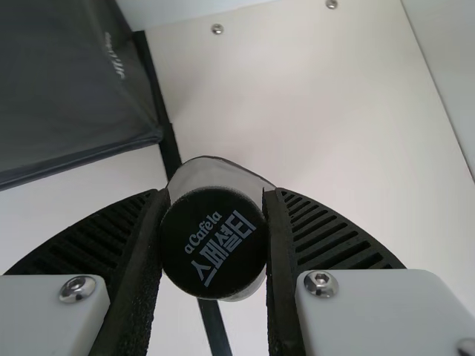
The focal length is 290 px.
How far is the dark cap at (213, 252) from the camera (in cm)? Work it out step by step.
True span ≈ 3.7 cm
Opposite edges: (213, 187), (213, 298)
Span in pixels = 298 - 187 = 111 px
Distance = focal length · true span / span in pixels = 290 · 3.7 / 111 = 9.7 cm
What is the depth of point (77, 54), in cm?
14.7
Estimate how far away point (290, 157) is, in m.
0.31
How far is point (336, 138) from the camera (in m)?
0.32
